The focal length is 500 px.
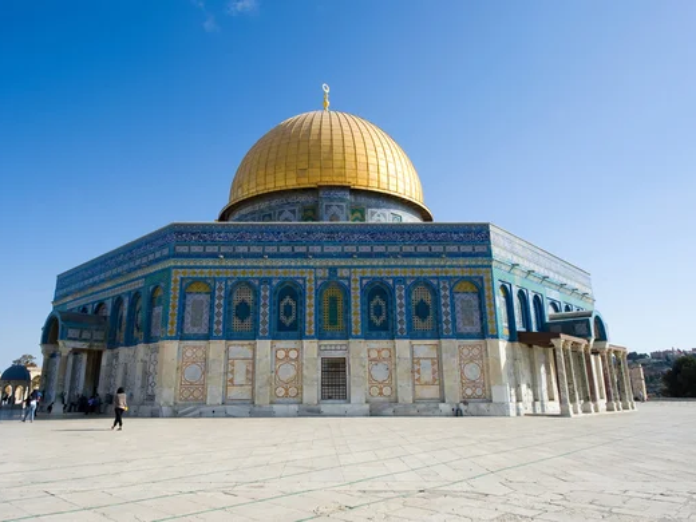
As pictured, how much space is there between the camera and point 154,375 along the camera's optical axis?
16.6 m

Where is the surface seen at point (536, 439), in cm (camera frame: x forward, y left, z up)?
(913, -338, -321)

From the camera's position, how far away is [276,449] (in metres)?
7.68

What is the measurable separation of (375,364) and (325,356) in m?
1.66

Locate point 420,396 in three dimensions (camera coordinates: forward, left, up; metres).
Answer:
(16.45, -2.38, -4.44)

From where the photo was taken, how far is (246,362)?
53.9 ft

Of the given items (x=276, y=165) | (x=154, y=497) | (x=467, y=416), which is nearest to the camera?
(x=154, y=497)

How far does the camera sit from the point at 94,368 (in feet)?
67.3

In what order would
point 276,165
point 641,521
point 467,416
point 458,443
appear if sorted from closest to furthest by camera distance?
point 641,521, point 458,443, point 467,416, point 276,165

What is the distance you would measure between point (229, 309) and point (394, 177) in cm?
907

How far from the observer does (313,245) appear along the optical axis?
1753cm

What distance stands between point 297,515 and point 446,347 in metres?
13.6

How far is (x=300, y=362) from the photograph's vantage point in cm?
1650

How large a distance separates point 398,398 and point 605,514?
502 inches

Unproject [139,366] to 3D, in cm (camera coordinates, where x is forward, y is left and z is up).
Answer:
(1714, 725, -365)

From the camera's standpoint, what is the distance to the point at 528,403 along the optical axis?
1740 centimetres

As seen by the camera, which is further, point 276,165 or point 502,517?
point 276,165

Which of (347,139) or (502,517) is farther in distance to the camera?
(347,139)

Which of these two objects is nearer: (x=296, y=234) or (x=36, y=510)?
(x=36, y=510)

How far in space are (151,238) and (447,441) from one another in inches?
538

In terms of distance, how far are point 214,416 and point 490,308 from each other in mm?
9779

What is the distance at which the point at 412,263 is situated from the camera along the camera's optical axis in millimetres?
17488

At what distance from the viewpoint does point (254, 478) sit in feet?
17.1
